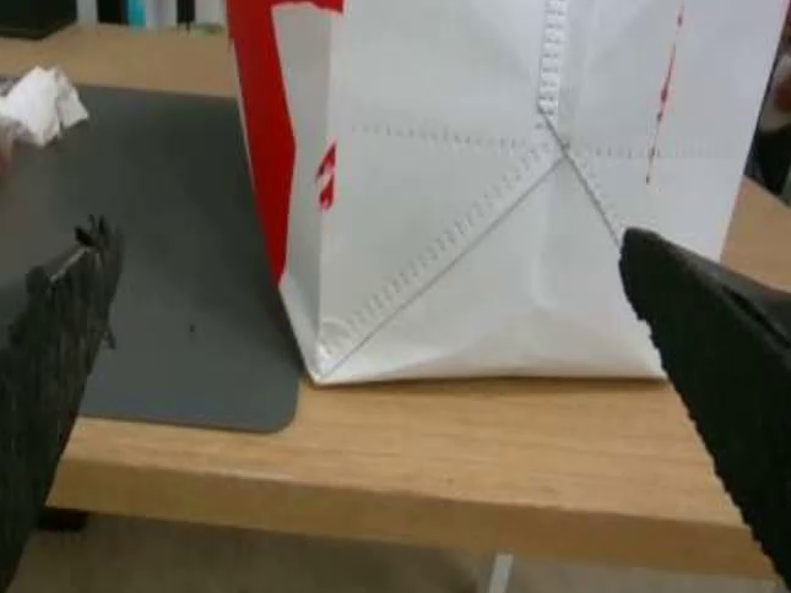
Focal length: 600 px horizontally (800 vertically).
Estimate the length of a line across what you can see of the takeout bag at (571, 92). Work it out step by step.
Actual size ≈ 24.7 cm
Opposite edges: (242, 92), (763, 92)
Apparent size = 763 - 242 = 521 px
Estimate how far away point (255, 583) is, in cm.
112.6
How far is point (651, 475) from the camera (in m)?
0.270
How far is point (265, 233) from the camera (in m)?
0.319
